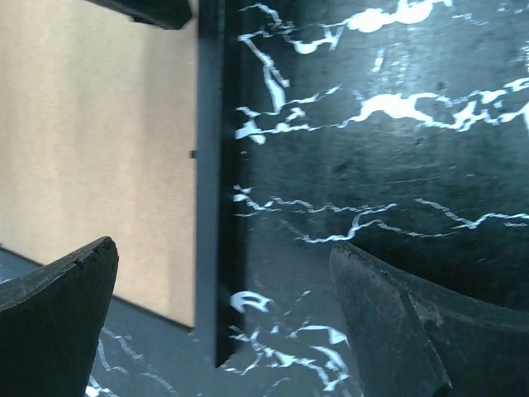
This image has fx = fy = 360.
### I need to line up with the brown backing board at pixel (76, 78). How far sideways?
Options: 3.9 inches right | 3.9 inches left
3.9 inches left

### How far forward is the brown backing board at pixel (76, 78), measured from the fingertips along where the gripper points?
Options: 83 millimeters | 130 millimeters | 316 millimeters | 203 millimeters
130 millimeters

